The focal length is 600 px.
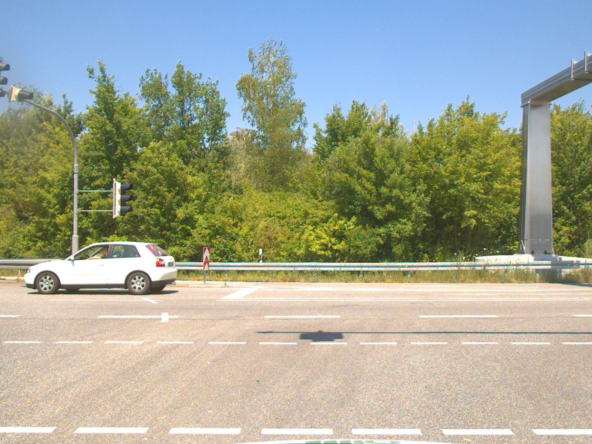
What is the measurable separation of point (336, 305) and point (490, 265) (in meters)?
13.1

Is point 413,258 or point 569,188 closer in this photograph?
point 413,258

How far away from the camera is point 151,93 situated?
3468 centimetres

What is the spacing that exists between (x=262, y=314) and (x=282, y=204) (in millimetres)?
18421

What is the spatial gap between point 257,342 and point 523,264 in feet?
61.7

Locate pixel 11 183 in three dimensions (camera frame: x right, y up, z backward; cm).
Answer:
(-1616, 211, -3471)

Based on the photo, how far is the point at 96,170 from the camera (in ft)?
100

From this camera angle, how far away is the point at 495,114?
94.2 feet

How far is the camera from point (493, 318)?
1065 cm

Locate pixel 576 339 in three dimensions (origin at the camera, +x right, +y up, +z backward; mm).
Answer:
(3939, -1577, -8236)

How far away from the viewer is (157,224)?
30.4 meters

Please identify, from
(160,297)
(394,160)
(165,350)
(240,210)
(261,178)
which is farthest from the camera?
(261,178)

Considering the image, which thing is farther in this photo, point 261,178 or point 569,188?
point 261,178

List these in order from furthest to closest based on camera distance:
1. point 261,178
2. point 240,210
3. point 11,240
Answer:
point 261,178, point 11,240, point 240,210

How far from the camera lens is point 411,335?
8.75 metres

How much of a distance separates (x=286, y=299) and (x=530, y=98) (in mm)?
17445

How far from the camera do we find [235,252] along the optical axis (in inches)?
1141

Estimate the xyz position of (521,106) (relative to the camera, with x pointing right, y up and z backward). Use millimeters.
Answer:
(10352, 5042, -27017)

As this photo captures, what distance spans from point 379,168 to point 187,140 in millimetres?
11768

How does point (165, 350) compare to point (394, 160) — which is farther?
point (394, 160)

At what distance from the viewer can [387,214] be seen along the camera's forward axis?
87.2ft

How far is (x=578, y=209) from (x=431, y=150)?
29.0 ft

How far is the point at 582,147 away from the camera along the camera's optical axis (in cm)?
3106
